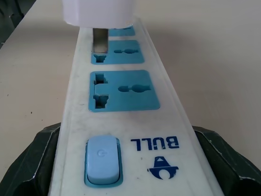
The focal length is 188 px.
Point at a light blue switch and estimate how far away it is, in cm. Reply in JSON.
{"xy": [101, 159], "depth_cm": 6.5}
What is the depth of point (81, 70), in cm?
10.4
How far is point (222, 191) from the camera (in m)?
0.063
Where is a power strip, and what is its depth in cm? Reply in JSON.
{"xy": [122, 116], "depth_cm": 7.7}
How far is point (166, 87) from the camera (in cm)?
9.1
